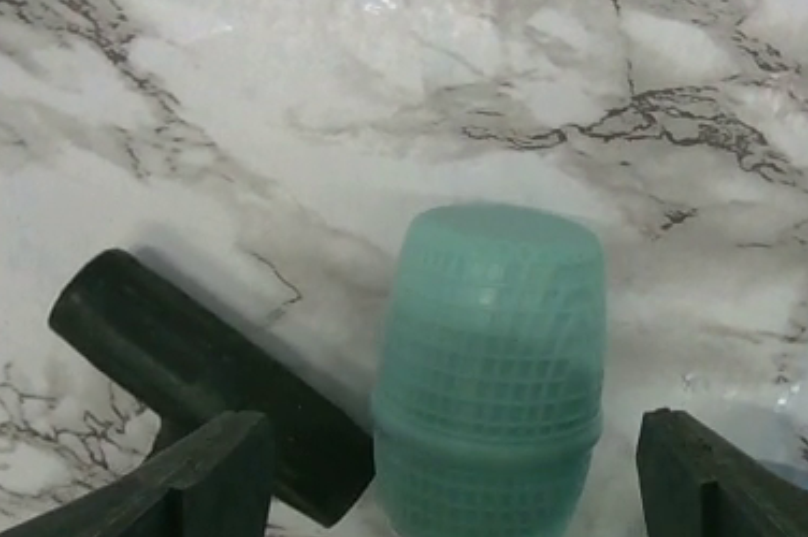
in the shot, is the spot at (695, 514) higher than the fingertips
nope
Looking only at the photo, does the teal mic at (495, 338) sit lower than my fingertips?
nope
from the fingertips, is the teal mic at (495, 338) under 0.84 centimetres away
nope
